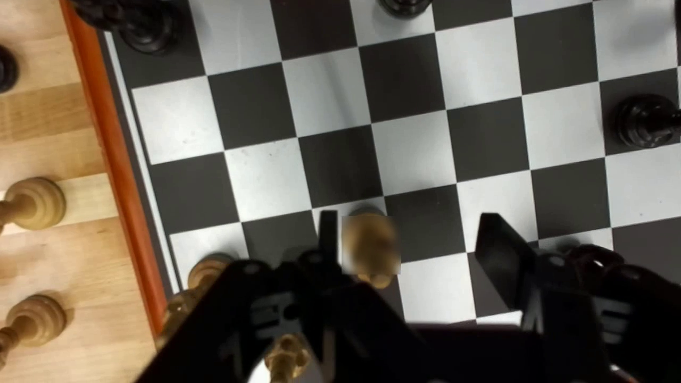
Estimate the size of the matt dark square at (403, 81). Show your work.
Physical span ≈ 3.8 cm
Opposite edges: (396, 40), (409, 115)
Apparent span = √((409 − 396)² + (115 − 40)²) = 76 px
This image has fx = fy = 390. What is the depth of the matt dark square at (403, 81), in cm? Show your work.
Depth = focal length × physical span / apparent span = 390 × 3.8 / 76 = 19.5 cm
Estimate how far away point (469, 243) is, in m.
0.219
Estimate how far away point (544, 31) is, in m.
0.198
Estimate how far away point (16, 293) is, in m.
0.245
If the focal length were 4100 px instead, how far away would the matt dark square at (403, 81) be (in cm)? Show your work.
Depth = focal length × physical span / apparent span = 4100 × 3.8 / 76 = 205.0 cm
